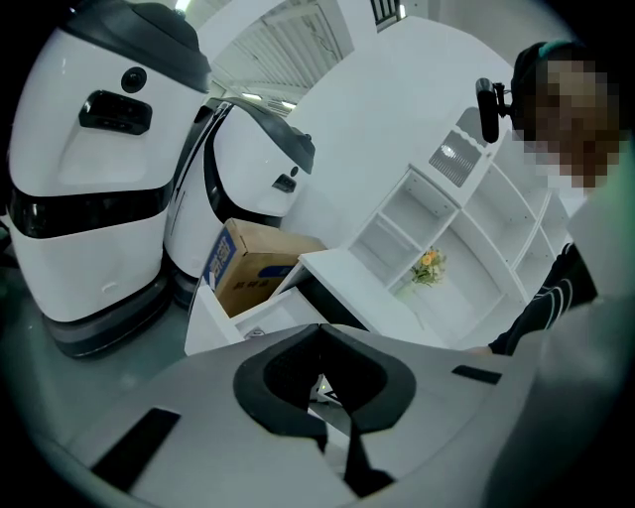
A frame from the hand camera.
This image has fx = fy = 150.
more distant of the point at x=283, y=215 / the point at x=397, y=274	point at x=283, y=215
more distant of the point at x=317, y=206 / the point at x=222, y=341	point at x=317, y=206
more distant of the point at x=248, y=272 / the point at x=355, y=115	point at x=355, y=115
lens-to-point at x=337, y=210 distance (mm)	972
